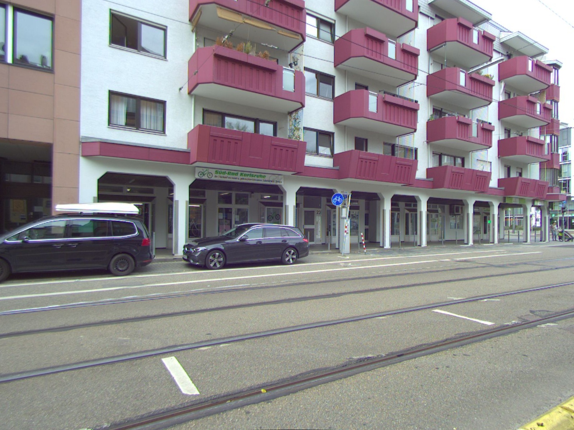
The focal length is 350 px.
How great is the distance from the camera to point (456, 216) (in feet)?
101

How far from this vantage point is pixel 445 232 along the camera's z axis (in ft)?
95.7

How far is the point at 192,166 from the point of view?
46.3 ft

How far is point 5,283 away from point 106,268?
2.82 metres

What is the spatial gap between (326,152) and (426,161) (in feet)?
25.5

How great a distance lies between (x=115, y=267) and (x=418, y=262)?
388 inches

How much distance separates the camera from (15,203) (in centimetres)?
1962

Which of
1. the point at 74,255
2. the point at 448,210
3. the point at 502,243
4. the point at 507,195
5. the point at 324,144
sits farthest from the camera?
the point at 448,210

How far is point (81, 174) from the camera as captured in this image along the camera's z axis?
1213 centimetres

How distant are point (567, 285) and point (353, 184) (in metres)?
11.4

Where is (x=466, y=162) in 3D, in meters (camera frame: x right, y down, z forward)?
(12.40, -3.49, 24.03)

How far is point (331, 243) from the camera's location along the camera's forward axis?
20.0m

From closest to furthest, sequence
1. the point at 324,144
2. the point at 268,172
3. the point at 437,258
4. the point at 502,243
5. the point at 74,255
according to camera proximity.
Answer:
the point at 74,255
the point at 437,258
the point at 268,172
the point at 324,144
the point at 502,243

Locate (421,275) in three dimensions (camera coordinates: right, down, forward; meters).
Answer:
(3.69, 1.58, 9.59)

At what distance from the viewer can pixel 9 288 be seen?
7.89m

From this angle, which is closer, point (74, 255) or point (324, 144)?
point (74, 255)

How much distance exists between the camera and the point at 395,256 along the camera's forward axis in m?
14.7

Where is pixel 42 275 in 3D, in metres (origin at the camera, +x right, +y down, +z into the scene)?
(-6.64, 1.57, 9.76)

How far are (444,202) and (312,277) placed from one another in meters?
23.7

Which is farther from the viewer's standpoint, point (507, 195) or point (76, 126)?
point (507, 195)

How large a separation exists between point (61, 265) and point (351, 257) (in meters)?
10.0

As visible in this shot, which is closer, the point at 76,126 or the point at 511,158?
the point at 76,126

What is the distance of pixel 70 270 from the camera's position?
1051 centimetres
